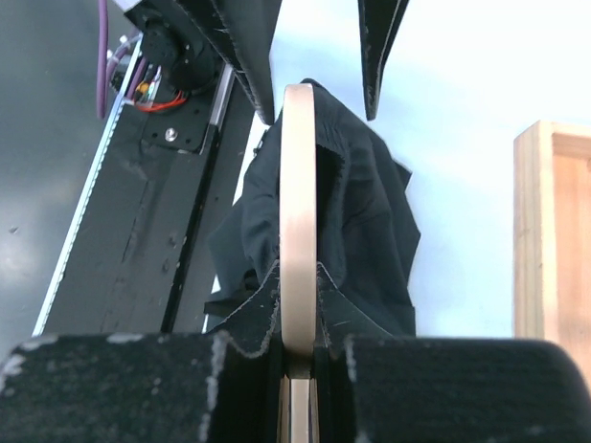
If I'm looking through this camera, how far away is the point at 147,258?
412mm
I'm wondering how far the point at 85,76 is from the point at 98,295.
277mm
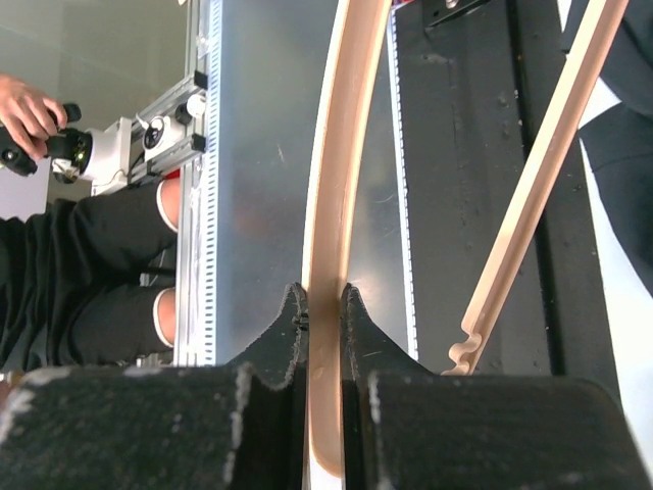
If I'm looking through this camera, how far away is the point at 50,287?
938mm
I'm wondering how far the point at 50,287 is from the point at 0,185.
906mm
